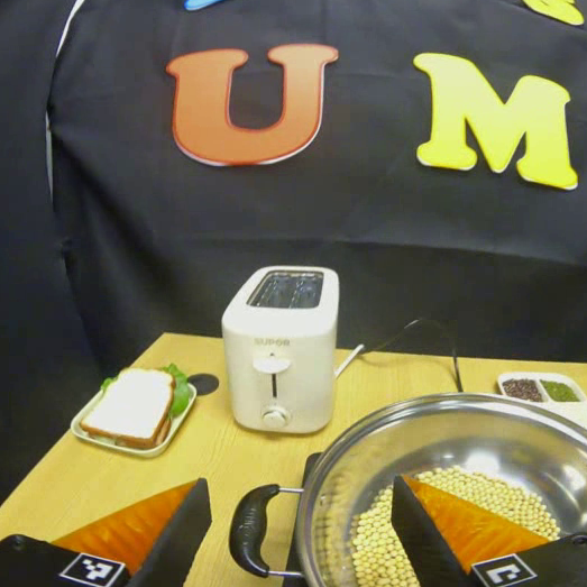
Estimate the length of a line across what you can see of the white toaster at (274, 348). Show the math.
Real size ≈ 11.2 cm
Edge pixels: (223, 346), (333, 351)
Size in pixels = √((333 - 223)² + (351 - 346)²) = 110 px
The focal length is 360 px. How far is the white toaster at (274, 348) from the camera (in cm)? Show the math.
Distance from the camera = focal length · real size / size in pixels = 360 · 11.2 / 110 = 36.7 cm
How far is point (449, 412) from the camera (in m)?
0.292
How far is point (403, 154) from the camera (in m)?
0.545
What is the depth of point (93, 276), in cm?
64.0
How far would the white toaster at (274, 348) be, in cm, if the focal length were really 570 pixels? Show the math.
Distance from the camera = focal length · real size / size in pixels = 570 · 11.2 / 110 = 58.0 cm
